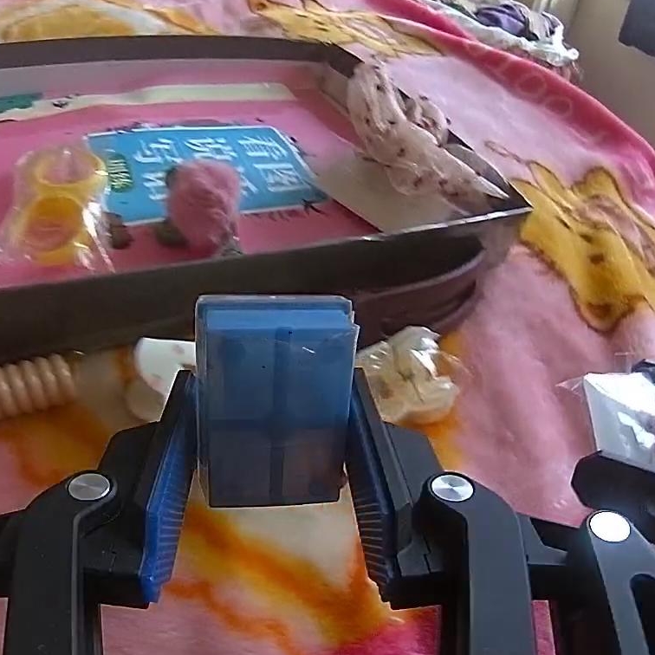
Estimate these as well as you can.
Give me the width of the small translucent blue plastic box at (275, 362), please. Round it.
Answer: Probably around 3 centimeters.
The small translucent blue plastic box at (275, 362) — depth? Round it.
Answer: Close to 10 centimeters.
